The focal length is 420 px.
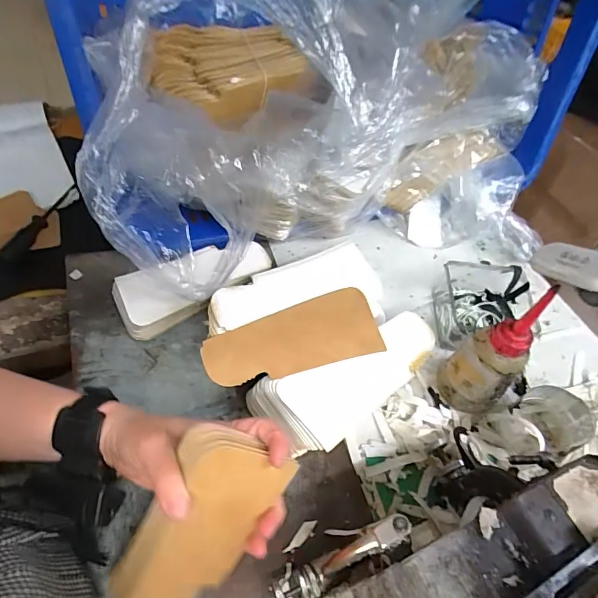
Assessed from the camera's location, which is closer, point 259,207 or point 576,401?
point 576,401

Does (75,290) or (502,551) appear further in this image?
(75,290)

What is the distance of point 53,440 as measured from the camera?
12.22 inches

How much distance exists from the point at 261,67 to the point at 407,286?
12.86 inches

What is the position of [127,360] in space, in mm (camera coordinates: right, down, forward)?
(-188, 70, 457)

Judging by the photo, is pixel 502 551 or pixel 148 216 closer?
pixel 502 551

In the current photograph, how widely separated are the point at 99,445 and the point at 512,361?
0.359 m

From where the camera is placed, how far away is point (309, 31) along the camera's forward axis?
37.6 cm

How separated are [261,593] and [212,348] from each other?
21.5cm

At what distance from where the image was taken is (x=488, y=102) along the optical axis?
0.540 metres

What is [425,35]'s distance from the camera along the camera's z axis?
1.802ft

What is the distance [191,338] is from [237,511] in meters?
0.230

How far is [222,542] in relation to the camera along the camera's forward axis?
0.967 feet

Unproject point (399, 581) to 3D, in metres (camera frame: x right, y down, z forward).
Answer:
(0.060, 0.170, 0.239)

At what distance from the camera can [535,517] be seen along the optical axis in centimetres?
26.2

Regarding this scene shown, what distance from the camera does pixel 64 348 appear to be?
585 mm

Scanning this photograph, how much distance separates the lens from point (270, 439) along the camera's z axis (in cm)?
28.9

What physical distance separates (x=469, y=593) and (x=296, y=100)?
480 millimetres

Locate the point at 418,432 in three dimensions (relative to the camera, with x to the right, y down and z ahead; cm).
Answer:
(12.3, 14.0, 42.6)

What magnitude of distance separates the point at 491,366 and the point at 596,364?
210 millimetres

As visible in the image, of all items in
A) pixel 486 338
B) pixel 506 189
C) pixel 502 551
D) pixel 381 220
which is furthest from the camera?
pixel 381 220

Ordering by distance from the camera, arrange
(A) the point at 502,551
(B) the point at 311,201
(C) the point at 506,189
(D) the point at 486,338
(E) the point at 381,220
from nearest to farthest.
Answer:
(A) the point at 502,551 → (D) the point at 486,338 → (B) the point at 311,201 → (C) the point at 506,189 → (E) the point at 381,220

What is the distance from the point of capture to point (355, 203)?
0.532 metres
